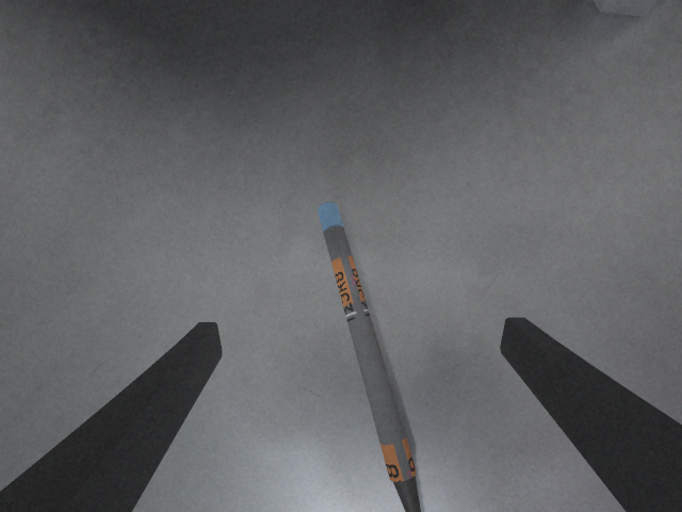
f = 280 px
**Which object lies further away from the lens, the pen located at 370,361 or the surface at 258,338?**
surface at 258,338

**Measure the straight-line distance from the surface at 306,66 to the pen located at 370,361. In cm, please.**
19.0

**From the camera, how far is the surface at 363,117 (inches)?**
6.7

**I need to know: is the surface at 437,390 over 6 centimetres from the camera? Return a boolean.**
true

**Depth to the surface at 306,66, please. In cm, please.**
19.1

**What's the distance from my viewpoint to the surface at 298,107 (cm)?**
18.1

